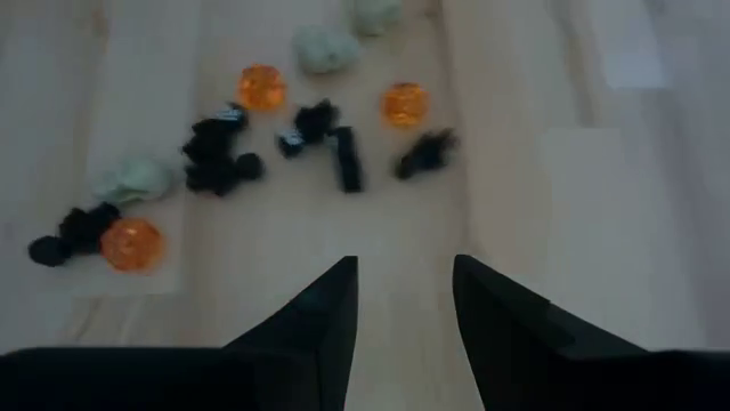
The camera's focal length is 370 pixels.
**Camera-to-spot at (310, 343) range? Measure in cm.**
6.1

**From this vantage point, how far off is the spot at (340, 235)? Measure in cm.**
17.6

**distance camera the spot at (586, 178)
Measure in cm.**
19.8

